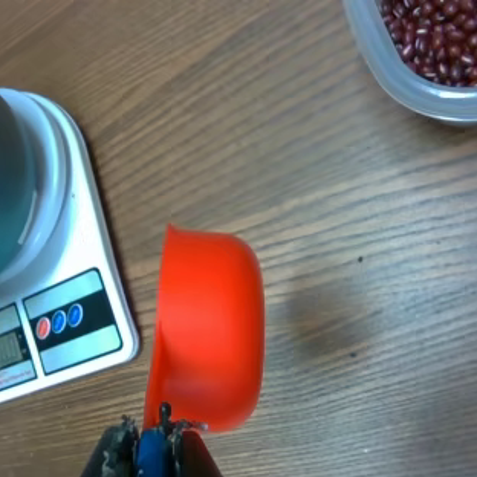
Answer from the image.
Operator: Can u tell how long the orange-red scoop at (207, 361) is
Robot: 5.3 cm
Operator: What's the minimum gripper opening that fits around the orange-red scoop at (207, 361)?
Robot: 3.0 cm
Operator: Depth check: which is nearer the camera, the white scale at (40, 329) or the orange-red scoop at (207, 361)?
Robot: the orange-red scoop
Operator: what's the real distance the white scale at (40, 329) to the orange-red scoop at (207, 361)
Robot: 23.3 cm
